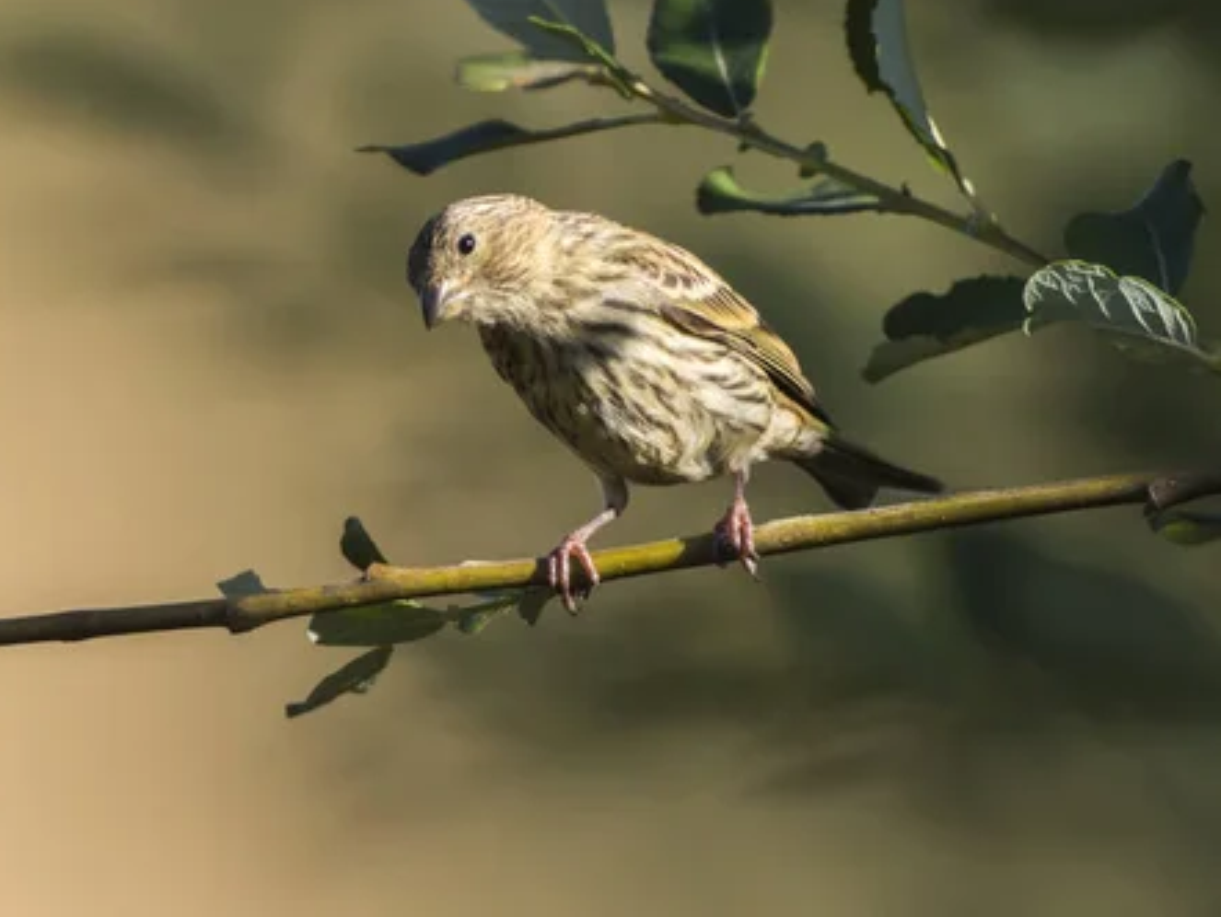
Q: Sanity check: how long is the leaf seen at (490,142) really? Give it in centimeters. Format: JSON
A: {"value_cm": 5.2}
